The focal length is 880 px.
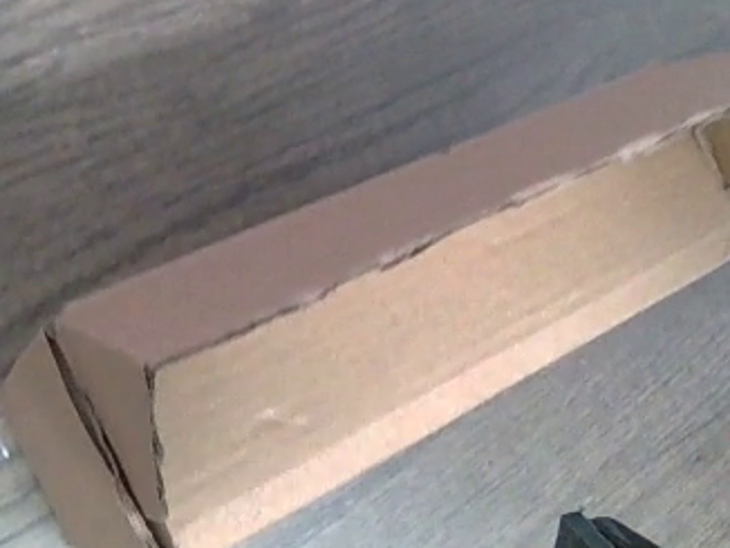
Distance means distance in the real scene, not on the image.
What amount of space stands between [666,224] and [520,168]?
0.243ft

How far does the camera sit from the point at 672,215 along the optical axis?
0.231 meters

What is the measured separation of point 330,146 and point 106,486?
0.537ft

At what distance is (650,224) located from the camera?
22.6cm

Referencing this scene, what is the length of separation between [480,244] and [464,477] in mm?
126

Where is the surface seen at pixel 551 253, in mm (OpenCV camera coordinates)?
(42, -5, 208)

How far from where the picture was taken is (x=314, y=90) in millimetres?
299

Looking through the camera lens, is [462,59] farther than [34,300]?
Yes

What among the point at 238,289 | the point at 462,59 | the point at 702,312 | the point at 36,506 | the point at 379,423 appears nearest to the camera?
the point at 238,289

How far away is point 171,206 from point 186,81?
0.043 metres

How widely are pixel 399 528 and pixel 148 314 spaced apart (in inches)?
6.65

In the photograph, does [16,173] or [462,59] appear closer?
[16,173]

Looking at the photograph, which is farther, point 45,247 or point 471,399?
point 45,247

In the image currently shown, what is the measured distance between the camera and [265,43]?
11.55 inches

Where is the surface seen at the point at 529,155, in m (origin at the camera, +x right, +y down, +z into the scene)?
(0.032, -0.024, 0.180)

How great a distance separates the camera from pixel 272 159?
0.287 meters

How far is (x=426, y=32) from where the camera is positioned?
32.7cm

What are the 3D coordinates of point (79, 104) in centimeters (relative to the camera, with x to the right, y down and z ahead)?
(-8.7, -5.2, 25.8)

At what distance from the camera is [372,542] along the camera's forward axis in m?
0.280

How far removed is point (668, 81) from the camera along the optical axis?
0.703 feet

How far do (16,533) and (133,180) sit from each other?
0.108 metres

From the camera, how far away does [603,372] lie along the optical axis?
33.7 centimetres

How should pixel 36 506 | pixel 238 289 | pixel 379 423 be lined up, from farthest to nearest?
1. pixel 36 506
2. pixel 379 423
3. pixel 238 289
